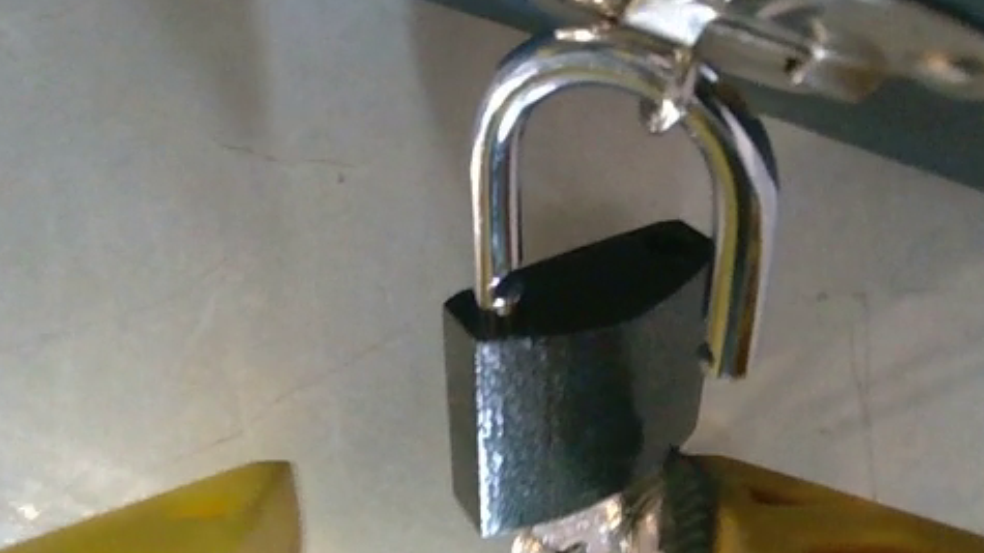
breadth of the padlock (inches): 1.1
